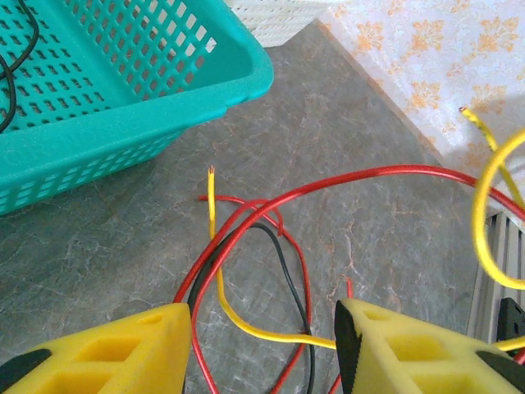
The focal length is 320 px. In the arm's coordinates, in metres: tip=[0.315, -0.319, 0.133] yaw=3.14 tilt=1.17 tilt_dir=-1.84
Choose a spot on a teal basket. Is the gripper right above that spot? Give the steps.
Teal basket: at (120, 74)
Spot straight below the gripper: (150, 372)
Gap right in the picture ≈ -0.069 m
Gap up in the picture ≈ 0.197 m
Picture right, in the arm's axes = (cos(yaw), sin(yaw)) = (cos(3.14), sin(3.14)) = (-1.000, 0.002)
Picture up, in the arm's axes = (-sin(yaw), cos(yaw)) = (-0.002, -1.000)
Move = gap right * picture right + gap up * picture up = -0.069 * (-1.000, 0.002) + 0.197 * (-0.002, -1.000) = (0.069, -0.197) m
Target = tip + move = (0.315, -0.319) + (0.069, -0.197) = (0.384, -0.516) m
Distance to move = sqrt(0.069^2 + (-0.197)^2) = 0.209 m
Lined up (within 0.02 m)? 0.209 >= 0.02, so no
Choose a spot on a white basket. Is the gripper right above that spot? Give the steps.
White basket: at (274, 20)
Spot straight below the gripper: (150, 372)
Gap right in the picture ≈ 0.043 m
Gap up in the picture ≈ 0.313 m
Picture right, in the arm's axes = (cos(yaw), sin(yaw)) = (cos(3.14), sin(3.14)) = (-1.000, 0.002)
Picture up, in the arm's axes = (-sin(yaw), cos(yaw)) = (-0.002, -1.000)
Move = gap right * picture right + gap up * picture up = 0.043 * (-1.000, 0.002) + 0.313 * (-0.002, -1.000) = (-0.044, -0.313) m
Target = tip + move = (0.315, -0.319) + (-0.044, -0.313) = (0.271, -0.632) m
Distance to move = sqrt((-0.044)^2 + (-0.313)^2) = 0.316 m
Lined up (within 0.02 m)? 0.316 >= 0.02, so no
